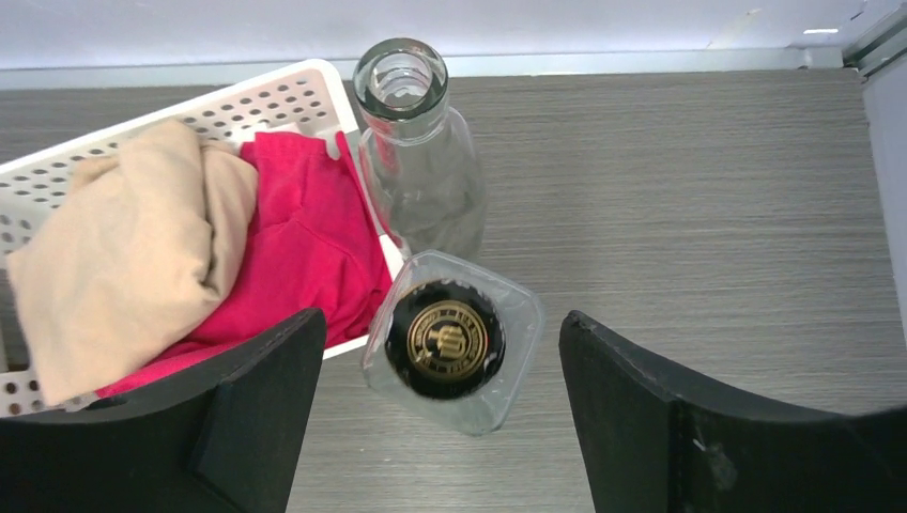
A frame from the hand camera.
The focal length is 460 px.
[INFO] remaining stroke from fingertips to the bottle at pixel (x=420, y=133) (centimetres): 4.7
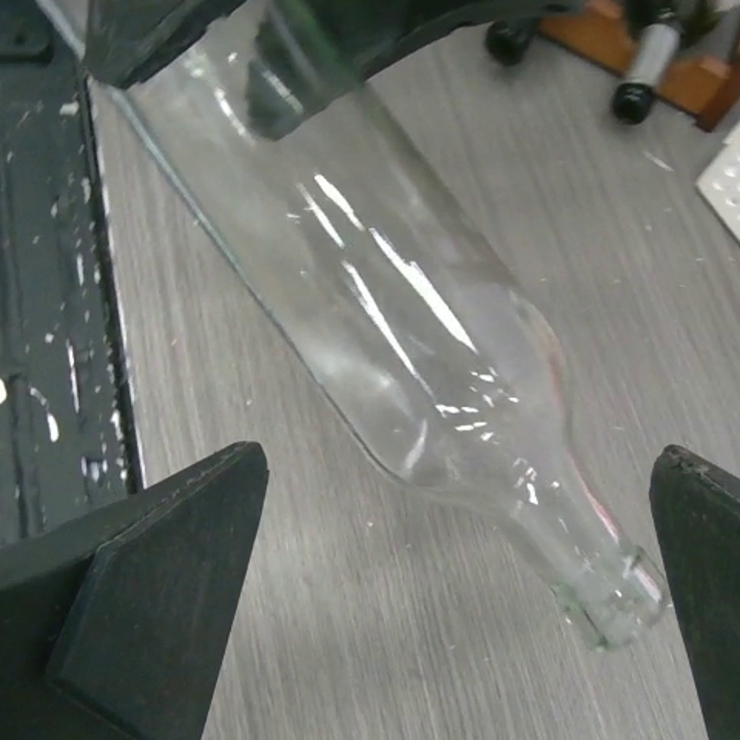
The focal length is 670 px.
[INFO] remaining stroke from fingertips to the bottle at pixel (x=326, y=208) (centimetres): 6.5
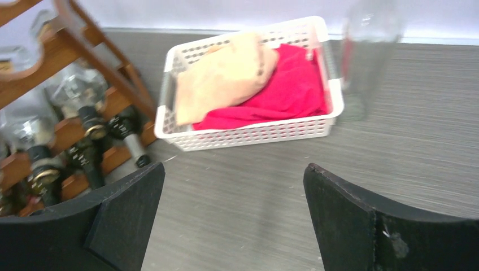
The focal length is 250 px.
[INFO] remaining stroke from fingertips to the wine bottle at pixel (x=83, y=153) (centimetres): 19.4
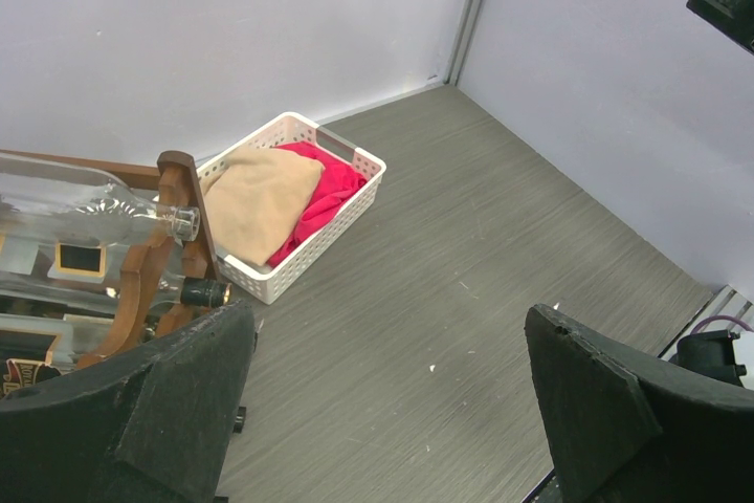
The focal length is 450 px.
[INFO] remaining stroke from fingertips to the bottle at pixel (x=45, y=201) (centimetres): 18.1
